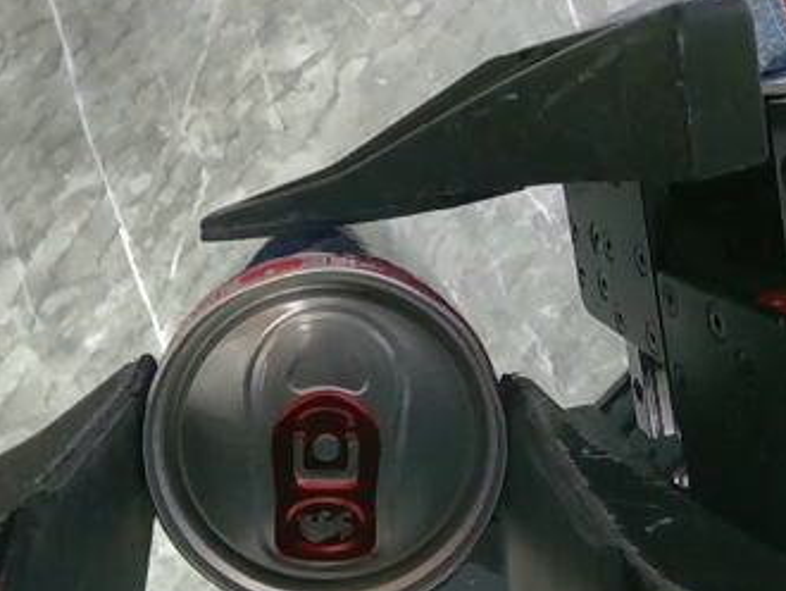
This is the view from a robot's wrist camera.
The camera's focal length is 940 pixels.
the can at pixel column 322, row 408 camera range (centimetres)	13
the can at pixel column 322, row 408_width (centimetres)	5
